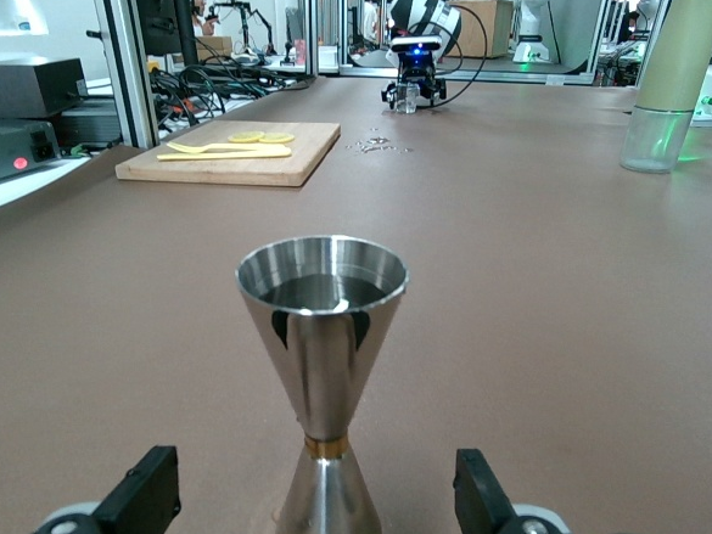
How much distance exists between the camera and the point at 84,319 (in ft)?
1.010

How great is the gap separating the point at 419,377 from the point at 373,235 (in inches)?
8.03

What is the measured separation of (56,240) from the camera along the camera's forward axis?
1.383 ft

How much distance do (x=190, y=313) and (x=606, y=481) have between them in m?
0.256

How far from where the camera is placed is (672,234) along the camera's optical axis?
0.459 metres

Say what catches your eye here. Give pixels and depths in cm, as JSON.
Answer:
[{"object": "jigger", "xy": [321, 383], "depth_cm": 12.6}]

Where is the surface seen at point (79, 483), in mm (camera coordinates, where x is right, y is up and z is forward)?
(-117, -92, 194)

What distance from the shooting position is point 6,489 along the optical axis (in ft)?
0.625

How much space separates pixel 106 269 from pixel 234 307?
0.127 metres

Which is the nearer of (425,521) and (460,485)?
(460,485)

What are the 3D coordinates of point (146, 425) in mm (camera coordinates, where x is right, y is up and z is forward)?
(-102, -77, 225)

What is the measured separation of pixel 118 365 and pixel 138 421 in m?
0.052

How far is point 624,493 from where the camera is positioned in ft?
0.644

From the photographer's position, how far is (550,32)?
2714 mm

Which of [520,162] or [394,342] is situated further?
[520,162]

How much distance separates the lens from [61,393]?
9.55 inches

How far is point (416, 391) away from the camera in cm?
25.2

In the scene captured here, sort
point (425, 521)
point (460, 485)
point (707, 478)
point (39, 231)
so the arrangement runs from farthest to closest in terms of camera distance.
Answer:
point (39, 231)
point (707, 478)
point (425, 521)
point (460, 485)
